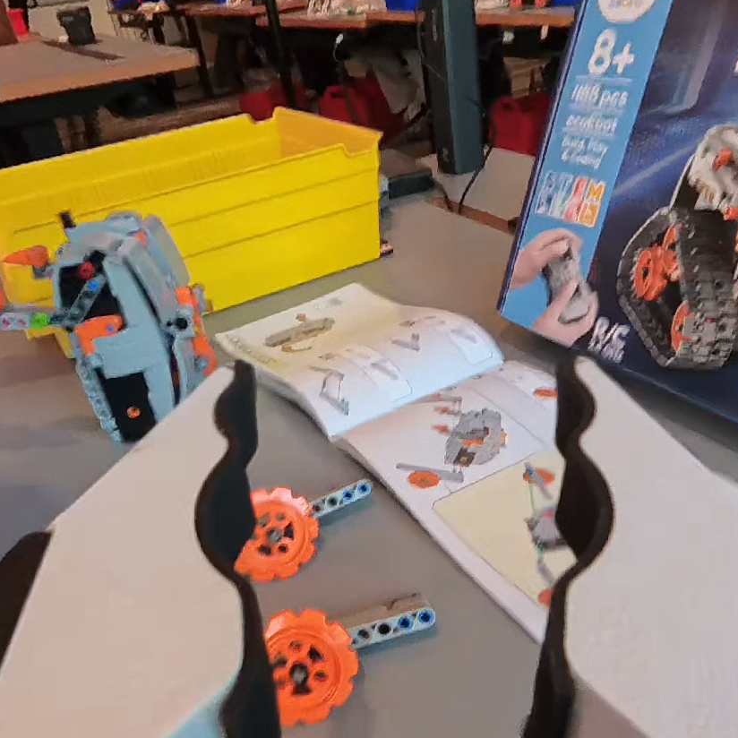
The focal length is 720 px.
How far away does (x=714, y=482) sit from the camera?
95 millimetres

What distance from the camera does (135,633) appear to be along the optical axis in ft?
0.251

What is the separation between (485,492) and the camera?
0.338 meters

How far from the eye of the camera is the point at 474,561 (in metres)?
0.301

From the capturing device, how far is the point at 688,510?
0.090m
